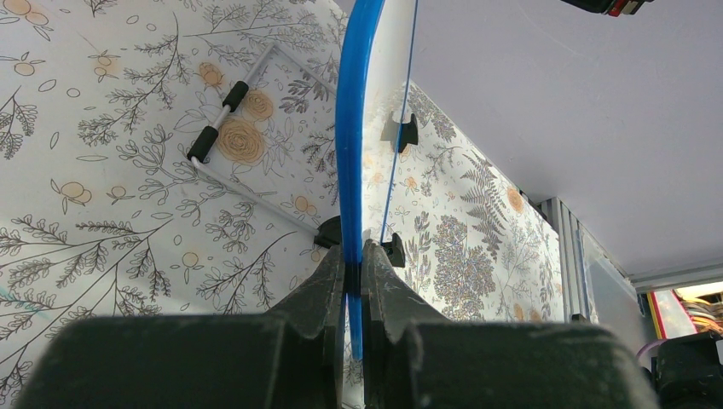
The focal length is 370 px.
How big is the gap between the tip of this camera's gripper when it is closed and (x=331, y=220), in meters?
0.144

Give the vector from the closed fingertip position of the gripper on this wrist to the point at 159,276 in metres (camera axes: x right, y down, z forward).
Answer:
(-0.113, 0.020, 0.055)

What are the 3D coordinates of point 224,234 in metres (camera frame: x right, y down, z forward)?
(-0.090, 0.017, 0.237)

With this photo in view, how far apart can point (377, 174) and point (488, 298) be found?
0.619 ft

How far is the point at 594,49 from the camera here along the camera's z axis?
1.482 feet

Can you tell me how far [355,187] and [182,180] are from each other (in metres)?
0.183

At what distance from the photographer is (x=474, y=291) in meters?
0.390

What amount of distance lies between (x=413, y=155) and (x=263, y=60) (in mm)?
184

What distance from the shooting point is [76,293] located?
0.179m

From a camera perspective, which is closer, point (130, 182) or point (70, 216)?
point (70, 216)

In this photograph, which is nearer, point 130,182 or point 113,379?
point 113,379

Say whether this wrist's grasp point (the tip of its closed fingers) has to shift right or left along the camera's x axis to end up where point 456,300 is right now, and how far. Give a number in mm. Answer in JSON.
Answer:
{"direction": "right", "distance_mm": 95}

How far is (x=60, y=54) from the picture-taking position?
0.695 ft

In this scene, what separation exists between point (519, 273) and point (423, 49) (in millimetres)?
312

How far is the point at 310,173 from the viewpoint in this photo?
0.302m

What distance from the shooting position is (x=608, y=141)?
21.47 inches

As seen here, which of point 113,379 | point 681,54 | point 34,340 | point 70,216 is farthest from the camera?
point 681,54

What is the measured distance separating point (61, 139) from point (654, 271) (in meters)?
0.940

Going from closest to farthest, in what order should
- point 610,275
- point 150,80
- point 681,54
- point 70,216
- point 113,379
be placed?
point 113,379, point 70,216, point 150,80, point 681,54, point 610,275

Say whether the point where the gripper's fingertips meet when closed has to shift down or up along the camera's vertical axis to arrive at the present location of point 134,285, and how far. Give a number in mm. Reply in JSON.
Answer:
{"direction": "down", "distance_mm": 23}

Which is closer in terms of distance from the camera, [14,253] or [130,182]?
[14,253]

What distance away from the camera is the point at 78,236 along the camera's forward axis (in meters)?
0.187

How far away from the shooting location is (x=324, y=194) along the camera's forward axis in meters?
0.304

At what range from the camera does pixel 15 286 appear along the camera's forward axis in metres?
0.166

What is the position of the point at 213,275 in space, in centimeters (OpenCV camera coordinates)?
(-9.2, 4.1, 22.4)

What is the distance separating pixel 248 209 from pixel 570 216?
0.611 meters

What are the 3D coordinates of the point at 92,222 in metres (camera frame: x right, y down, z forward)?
(-0.144, 0.008, 0.193)
